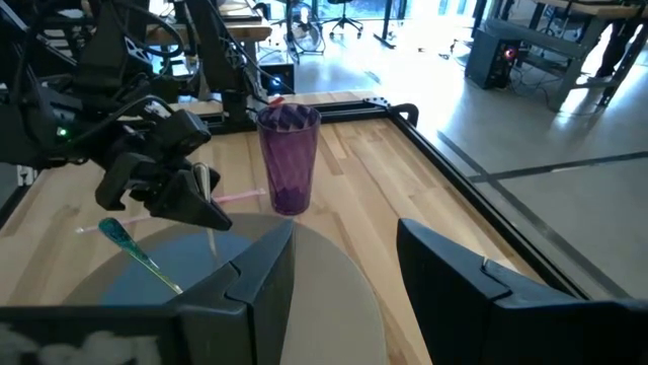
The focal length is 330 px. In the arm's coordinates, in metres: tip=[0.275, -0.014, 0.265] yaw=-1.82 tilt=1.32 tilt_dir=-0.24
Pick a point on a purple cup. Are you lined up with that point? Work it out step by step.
Purple cup: pixel (289, 157)
Where the gripper would land if lowered straight down: below the picture
Gap right in the picture ~ -0.059 m
Gap up in the picture ~ 0.309 m
Picture right, in the arm's axes = (cos(yaw), sin(yaw)) = (cos(-1.82), sin(-1.82)) = (-0.247, -0.969)
Picture up, in the arm's axes = (-sin(yaw), cos(yaw)) = (0.969, -0.247)
Move = gap right * picture right + gap up * picture up = -0.059 * (-0.247, -0.969) + 0.309 * (0.969, -0.247) = (0.314, -0.019) m
Target = tip + move = (0.275, -0.014) + (0.314, -0.019) = (0.589, -0.033) m
Length of the move = sqrt(0.314**2 + (-0.019)**2) = 0.315 m
Lined up (within 0.02 m)? 0.315 >= 0.02, so no
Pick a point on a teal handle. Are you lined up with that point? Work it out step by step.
Teal handle: pixel (128, 238)
Where the gripper would land if lowered straight down: below the picture
Gap right in the picture ~ -0.230 m
Gap up in the picture ~ 0.181 m
Picture right, in the arm's axes = (cos(yaw), sin(yaw)) = (cos(-1.82), sin(-1.82)) = (-0.247, -0.969)
Picture up, in the arm's axes = (-sin(yaw), cos(yaw)) = (0.969, -0.247)
Move = gap right * picture right + gap up * picture up = -0.230 * (-0.247, -0.969) + 0.181 * (0.969, -0.247) = (0.232, 0.178) m
Target = tip + move = (0.275, -0.014) + (0.232, 0.178) = (0.507, 0.164) m
Length of the move = sqrt(0.232**2 + 0.178**2) = 0.292 m
Lined up (within 0.02 m)? 0.292 >= 0.02, so no
